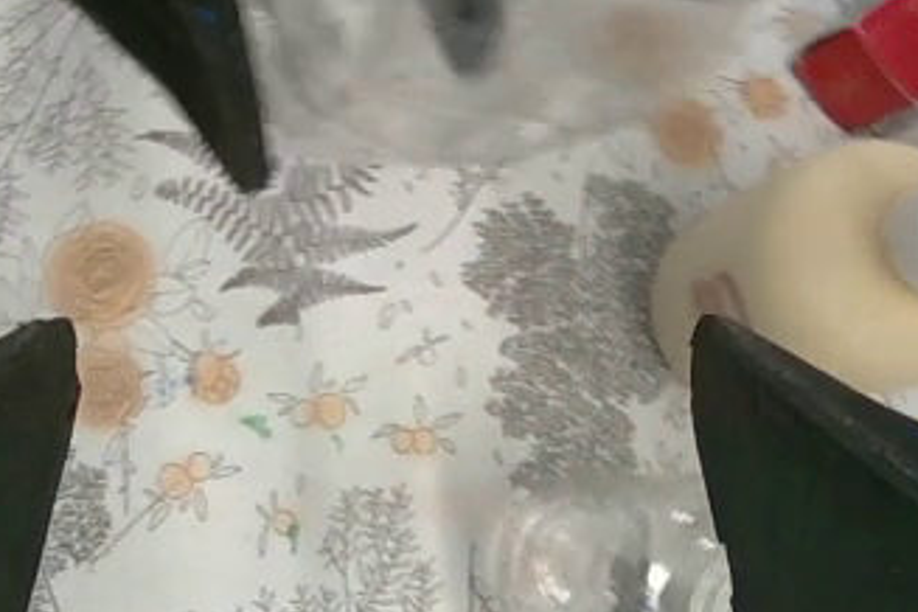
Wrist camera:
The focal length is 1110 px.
[request] Would tapping the red box at x=880, y=65 from the left move it closer to the middle of the image?
[reply] No.
[request] Which way should the camera pan to bring the red box at x=880, y=65 to the middle of the frame: left or right?
[reply] Right.
[request] From the camera's view, which side of the beige pump soap bottle at x=874, y=259, right or left, is farther from the gripper?
[reply] Right.
